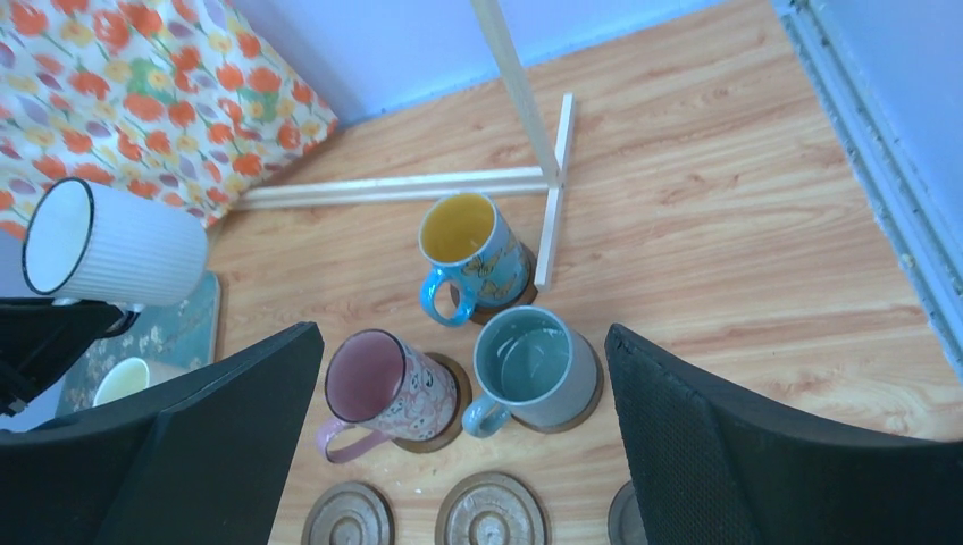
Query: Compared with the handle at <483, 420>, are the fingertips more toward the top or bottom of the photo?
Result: Top
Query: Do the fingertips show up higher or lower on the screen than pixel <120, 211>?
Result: Lower
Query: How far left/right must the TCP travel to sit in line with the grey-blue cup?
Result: 6.6 cm to the right
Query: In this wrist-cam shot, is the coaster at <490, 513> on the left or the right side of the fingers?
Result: Right
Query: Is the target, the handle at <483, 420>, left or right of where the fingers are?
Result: Right
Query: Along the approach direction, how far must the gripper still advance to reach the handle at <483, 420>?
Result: 10.5 cm
